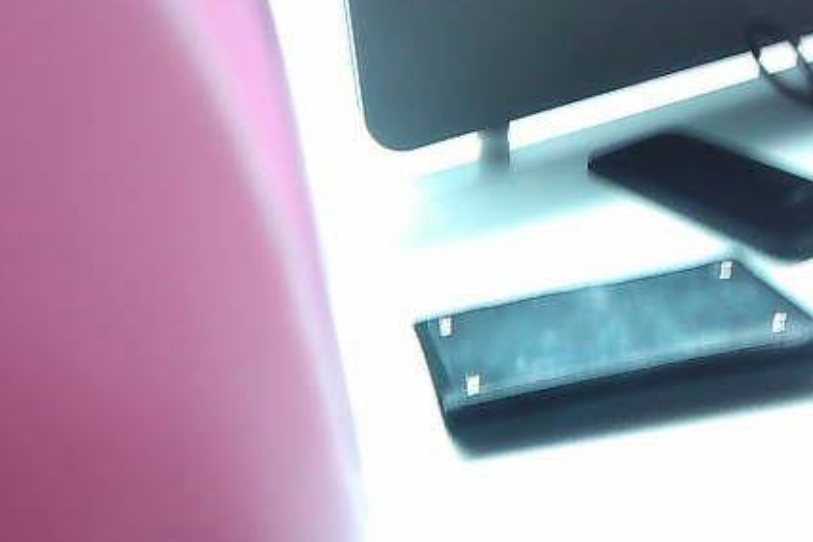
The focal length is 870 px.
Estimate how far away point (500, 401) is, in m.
0.383
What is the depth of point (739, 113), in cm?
65.7
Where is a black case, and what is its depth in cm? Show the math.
Location: (588, 359)
Edges: (436, 390), (811, 317)
Span in the image = √((811 - 436)² + (390 - 317)²) = 382 px
True span ≈ 17.2 cm
Depth = focal length × true span / span in the image = 870 × 17.2 / 382 = 39.2 cm
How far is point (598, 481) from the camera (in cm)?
36.3
